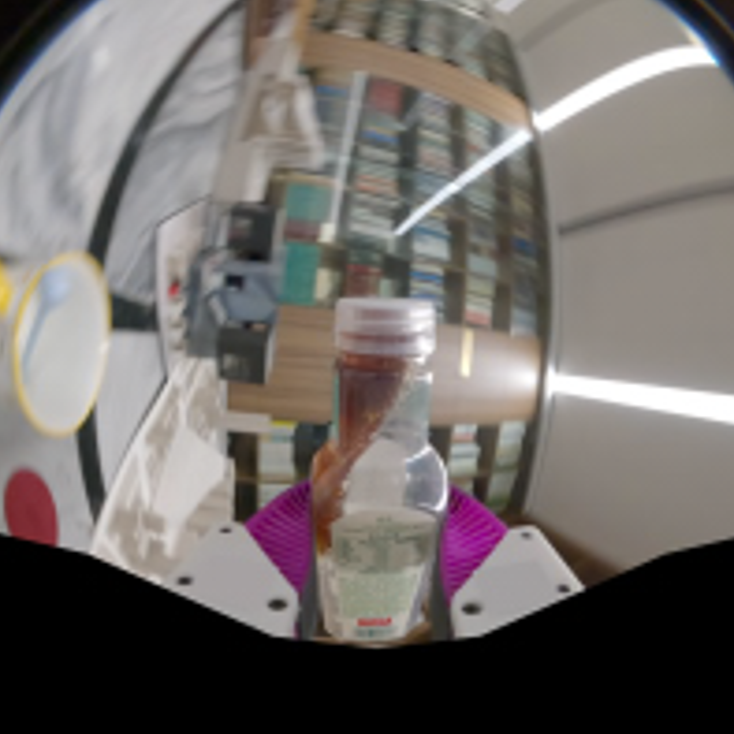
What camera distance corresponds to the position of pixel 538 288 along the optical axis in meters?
2.71

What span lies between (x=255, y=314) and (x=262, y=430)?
52.7cm

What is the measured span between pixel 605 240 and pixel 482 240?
1.17 metres

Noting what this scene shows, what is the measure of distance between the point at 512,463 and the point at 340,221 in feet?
8.39

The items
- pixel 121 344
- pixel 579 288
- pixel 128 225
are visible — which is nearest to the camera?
pixel 128 225

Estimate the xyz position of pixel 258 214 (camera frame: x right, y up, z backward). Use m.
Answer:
(-0.197, 0.272, -0.518)

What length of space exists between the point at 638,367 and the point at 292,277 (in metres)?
2.69

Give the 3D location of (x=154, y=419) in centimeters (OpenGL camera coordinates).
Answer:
(-34.5, -8.8, -44.2)

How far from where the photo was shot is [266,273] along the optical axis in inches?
21.02

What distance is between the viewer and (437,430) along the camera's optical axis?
105.75 inches

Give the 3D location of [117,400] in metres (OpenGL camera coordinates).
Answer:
(-0.318, -0.047, -0.320)

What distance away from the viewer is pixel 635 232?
5.844ft

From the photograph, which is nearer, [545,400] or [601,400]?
[601,400]

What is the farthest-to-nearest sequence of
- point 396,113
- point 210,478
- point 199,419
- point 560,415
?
point 560,415
point 396,113
point 199,419
point 210,478

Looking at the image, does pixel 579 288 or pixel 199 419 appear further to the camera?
pixel 579 288

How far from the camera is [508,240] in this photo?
2.56 m

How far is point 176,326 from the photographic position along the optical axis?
50.2 cm

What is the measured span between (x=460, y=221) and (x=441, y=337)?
3.234 ft

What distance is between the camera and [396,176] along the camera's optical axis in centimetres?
221.2

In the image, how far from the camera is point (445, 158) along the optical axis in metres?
2.31

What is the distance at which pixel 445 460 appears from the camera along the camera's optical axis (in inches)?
100.62

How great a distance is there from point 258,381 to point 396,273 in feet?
6.32

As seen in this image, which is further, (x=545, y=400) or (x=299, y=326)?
(x=545, y=400)
